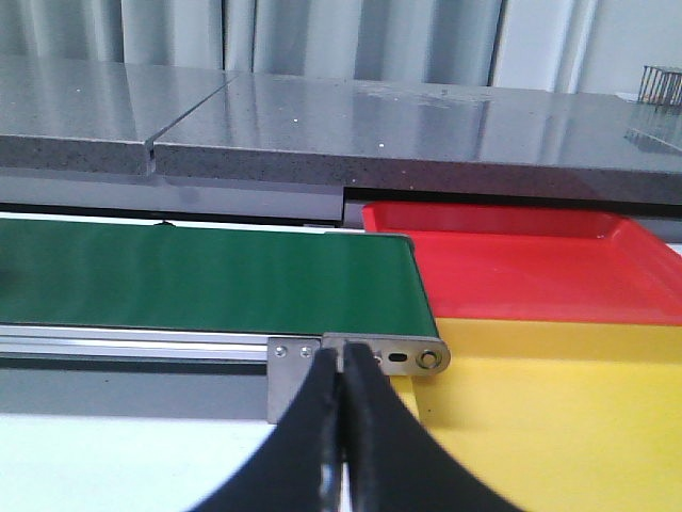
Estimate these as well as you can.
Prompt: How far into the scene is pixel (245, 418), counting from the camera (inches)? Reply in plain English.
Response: Close to 13.9 inches.

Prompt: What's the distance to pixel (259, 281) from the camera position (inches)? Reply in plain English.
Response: 14.9 inches from the camera.

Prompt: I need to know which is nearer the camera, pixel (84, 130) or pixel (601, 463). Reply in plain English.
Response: The nearer one is pixel (601, 463).

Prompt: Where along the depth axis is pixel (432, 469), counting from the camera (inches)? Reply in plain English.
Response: Maybe 2.7 inches.

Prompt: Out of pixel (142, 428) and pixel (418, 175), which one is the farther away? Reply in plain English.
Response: Pixel (418, 175) is more distant.

